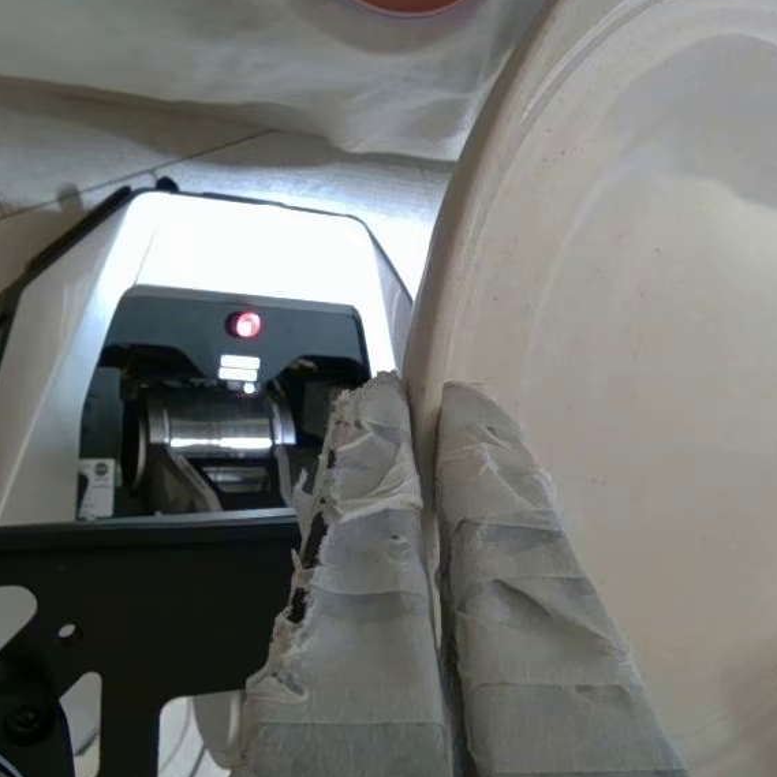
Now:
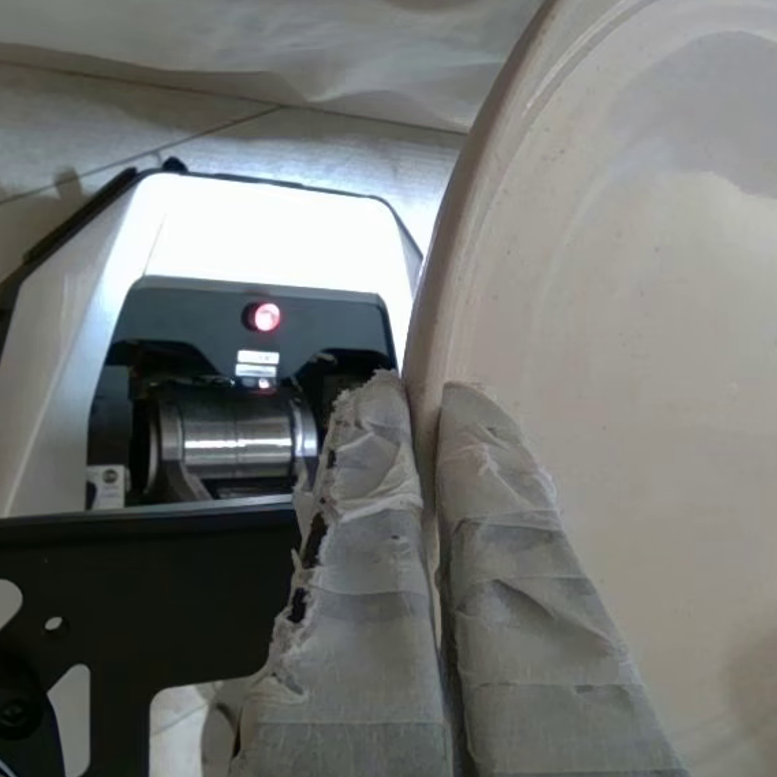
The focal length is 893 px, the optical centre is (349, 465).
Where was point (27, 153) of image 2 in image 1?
[33, 170]
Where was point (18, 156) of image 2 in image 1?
[24, 172]
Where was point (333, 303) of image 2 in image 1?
[311, 313]
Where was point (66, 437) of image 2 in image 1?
[60, 432]
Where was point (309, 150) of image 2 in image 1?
[294, 172]
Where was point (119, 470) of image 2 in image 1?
[110, 464]
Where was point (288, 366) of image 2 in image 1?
[269, 371]
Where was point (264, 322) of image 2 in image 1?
[245, 330]
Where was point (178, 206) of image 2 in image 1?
[169, 221]
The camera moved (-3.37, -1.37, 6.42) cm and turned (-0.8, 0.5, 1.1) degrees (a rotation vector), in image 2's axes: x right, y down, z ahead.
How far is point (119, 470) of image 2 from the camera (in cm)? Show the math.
Match in image 1: (110, 464)
Lens distortion: small
Without the rotation = (110, 464) rotated by (0.8, -0.5, -1.1) degrees = (102, 456)
Parallax in x = 102 - 119 = -17 px
Pixels from centre = 102 - 349 = -247 px
Depth = (focal length × move right - pixels from centre × move ahead) / parallax = (893 × (-3.37) - (-247) × 6.42) / (-17) = (-3009.41 - (-1585.74)) / (-17) = -1423.67 / (-17) = 83.7 cm
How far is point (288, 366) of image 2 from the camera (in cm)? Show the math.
Match in image 1: (269, 371)
Lens distortion: small
Without the rotation = (269, 371) rotated by (0.8, -0.5, -1.1) degrees = (259, 360)
Parallax in x = 259 - 288 = -29 px
Pixels from centre = 259 - 349 = -90 px
Depth = (focal length × move right - pixels from centre × move ahead) / parallax = (893 × (-3.37) - (-90) × 6.42) / (-29) = (-3009.41 - (-577.8)) / (-29) = -2431.61 / (-29) = 83.8 cm
